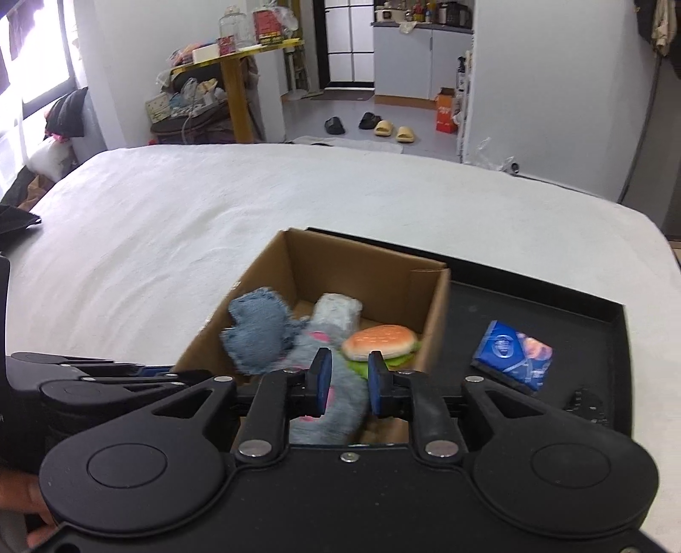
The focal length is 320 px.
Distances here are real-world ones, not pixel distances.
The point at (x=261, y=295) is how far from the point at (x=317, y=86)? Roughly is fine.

approx. 326 centimeters

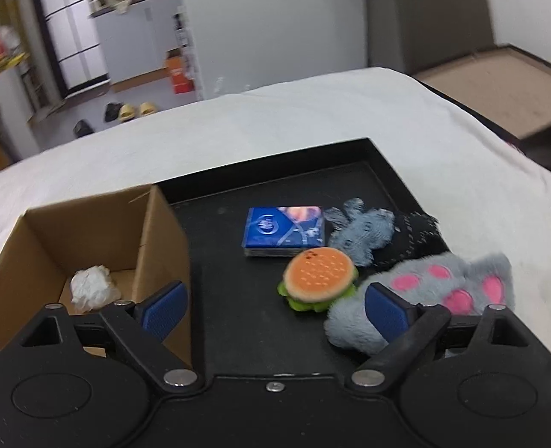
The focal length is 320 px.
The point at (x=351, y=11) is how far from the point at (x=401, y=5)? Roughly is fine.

approx. 93 centimeters

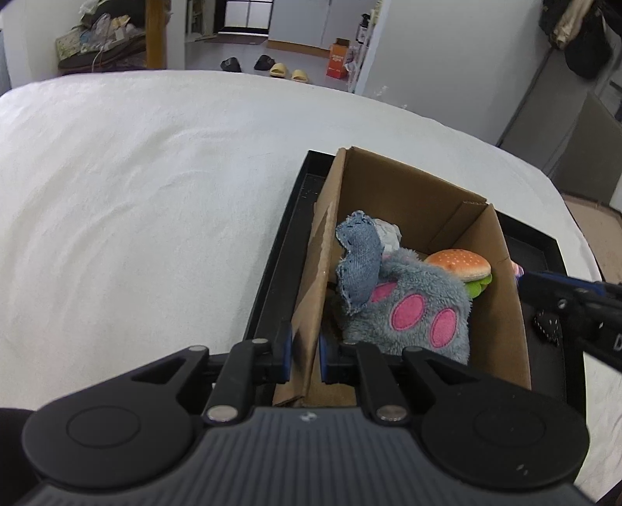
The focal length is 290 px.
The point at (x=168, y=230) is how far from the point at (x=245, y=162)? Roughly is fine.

approx. 14 centimeters

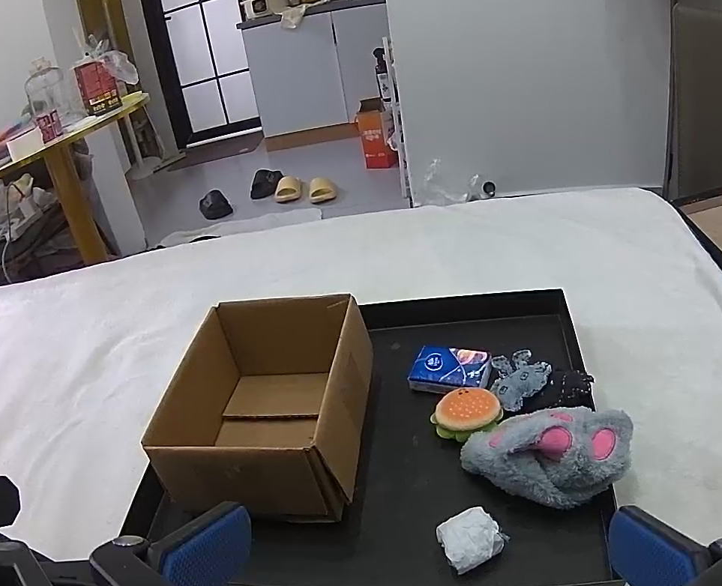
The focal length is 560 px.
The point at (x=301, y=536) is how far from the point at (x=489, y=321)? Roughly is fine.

approx. 31 centimeters

